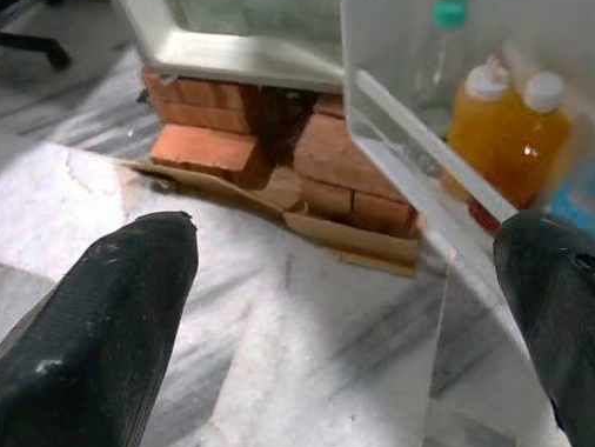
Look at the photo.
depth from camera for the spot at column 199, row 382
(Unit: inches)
31.9in

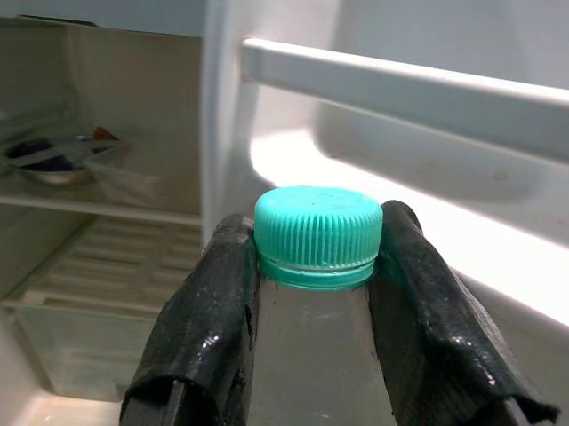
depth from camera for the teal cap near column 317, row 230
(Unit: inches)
2.7in

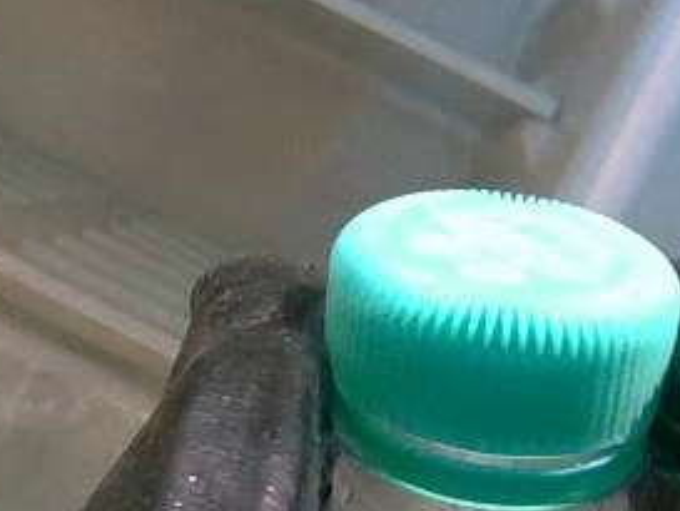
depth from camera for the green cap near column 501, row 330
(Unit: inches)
2.8in

